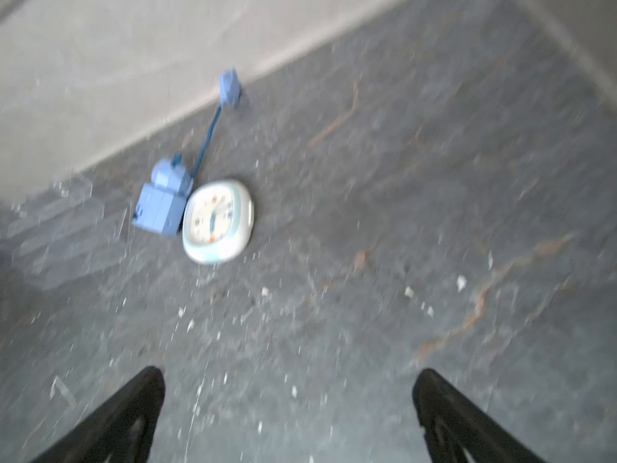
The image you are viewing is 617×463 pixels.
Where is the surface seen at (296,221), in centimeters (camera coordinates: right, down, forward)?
(-1.7, -1.2, 33.1)

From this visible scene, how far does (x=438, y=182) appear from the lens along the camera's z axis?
0.970 ft

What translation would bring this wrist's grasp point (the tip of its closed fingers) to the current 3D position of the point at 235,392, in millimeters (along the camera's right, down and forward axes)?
(-75, 118, 192)

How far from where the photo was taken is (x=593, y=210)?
249 millimetres

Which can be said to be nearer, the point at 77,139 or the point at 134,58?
the point at 134,58

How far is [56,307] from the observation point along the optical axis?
41.1 cm

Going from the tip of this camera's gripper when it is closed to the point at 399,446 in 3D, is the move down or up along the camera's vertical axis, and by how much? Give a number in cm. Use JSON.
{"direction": "down", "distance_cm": 12.6}

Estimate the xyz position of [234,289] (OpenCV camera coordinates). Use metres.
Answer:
(-0.096, 0.070, 0.325)

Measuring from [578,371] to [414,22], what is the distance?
1.356 ft

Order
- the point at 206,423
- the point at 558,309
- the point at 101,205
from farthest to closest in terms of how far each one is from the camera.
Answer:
the point at 101,205
the point at 206,423
the point at 558,309

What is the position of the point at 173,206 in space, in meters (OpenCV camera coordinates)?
(-0.188, -0.033, 0.346)

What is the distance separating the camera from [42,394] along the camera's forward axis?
364 mm

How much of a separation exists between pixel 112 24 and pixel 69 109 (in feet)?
0.60

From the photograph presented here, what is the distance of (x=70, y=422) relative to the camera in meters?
0.34

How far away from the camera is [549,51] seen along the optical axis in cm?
30.7

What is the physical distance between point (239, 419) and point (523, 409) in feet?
0.85

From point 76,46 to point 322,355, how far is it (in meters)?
0.53

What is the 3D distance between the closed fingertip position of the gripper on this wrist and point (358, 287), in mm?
200

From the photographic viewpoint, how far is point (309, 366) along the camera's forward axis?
273mm

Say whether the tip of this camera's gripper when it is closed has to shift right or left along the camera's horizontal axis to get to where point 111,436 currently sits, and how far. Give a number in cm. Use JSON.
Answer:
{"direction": "left", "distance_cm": 4.4}

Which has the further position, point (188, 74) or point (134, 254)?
point (188, 74)

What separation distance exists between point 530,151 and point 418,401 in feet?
0.96

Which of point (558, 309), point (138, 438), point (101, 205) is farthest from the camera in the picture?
point (101, 205)

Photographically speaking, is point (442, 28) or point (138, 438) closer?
point (138, 438)

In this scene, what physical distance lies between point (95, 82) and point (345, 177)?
0.44 m

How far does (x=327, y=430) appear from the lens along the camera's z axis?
0.25 m

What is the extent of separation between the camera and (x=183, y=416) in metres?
0.29
